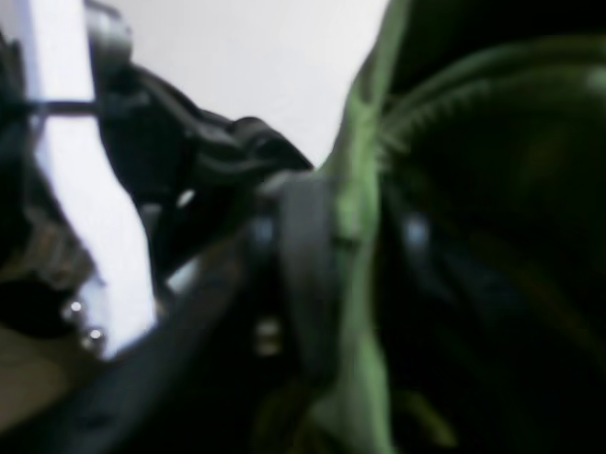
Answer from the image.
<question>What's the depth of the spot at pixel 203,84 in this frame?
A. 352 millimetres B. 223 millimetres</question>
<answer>B</answer>
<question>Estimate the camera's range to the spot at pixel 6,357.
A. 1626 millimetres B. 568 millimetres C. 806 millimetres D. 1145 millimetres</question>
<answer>D</answer>
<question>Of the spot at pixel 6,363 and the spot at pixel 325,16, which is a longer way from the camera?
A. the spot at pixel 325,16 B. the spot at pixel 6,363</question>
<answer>B</answer>
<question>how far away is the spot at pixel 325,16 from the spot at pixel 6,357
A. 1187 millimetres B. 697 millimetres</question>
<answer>A</answer>
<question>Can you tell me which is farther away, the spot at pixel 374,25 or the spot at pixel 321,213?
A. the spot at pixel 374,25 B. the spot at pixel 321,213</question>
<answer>A</answer>
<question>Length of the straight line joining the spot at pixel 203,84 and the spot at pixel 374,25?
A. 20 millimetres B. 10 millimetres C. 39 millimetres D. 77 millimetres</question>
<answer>D</answer>
